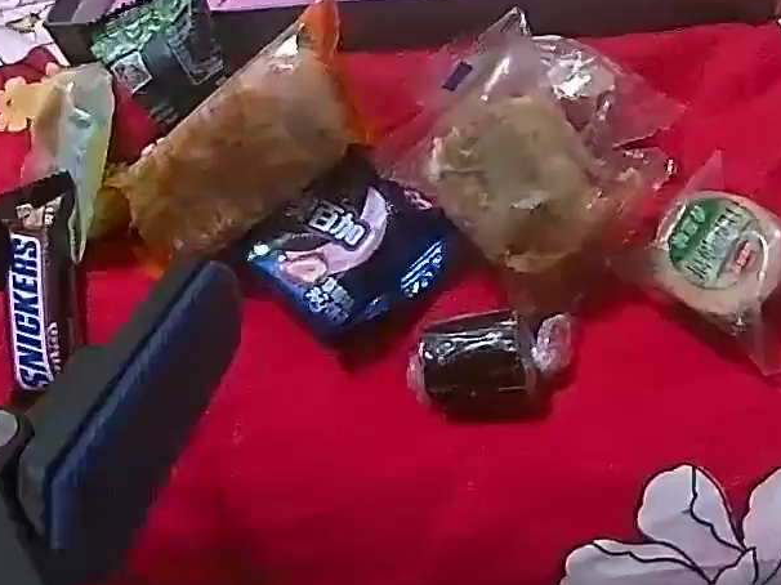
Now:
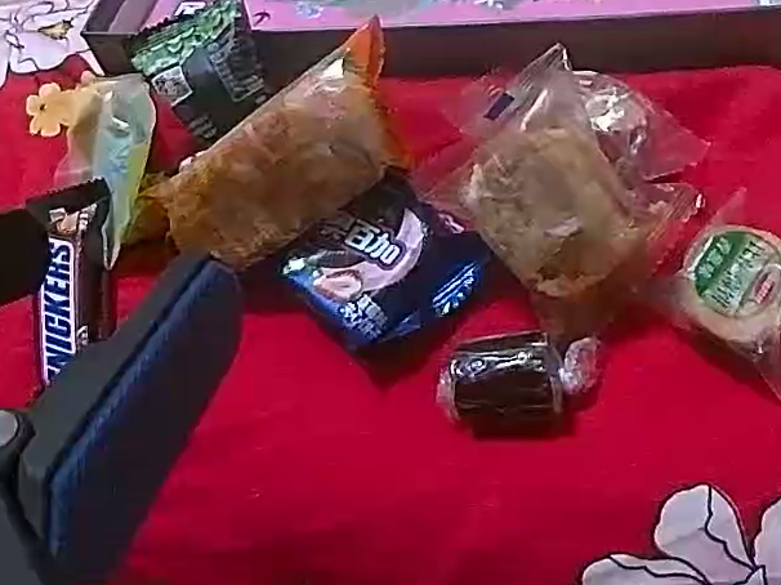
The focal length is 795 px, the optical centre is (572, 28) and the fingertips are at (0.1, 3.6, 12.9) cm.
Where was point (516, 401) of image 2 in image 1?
[488, 384]
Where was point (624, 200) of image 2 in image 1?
[592, 169]
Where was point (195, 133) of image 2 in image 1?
[156, 119]
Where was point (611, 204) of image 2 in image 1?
[579, 174]
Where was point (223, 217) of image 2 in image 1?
[185, 204]
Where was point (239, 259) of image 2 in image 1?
[207, 248]
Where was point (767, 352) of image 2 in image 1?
[748, 324]
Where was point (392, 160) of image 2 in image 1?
[353, 137]
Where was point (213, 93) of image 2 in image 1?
[172, 77]
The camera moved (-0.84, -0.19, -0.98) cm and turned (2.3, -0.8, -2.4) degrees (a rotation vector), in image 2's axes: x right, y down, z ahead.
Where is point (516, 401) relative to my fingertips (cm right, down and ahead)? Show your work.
Match in image 1: (488, 384)
Lens distortion: too large to triangulate
Depth ≈ 19.9 cm
Right of the camera ≈ -1.5 cm
Down from the camera ≈ 10.2 cm
Offset = (right, down, depth) − fingertips = (-1.5, 10.2, 19.9) − (0.1, 3.6, 12.9) = (-1.6, 6.6, 7.0) cm
Between the fingers? no
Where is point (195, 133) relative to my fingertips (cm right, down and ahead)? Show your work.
Match in image 1: (156, 119)
Lens distortion: too large to triangulate
Depth ≈ 26.1 cm
Right of the camera ≈ -13.6 cm
Down from the camera ≈ 3.8 cm
Offset = (right, down, depth) − fingertips = (-13.6, 3.8, 26.1) − (0.1, 3.6, 12.9) = (-13.7, 0.2, 13.2) cm
Between the fingers? no
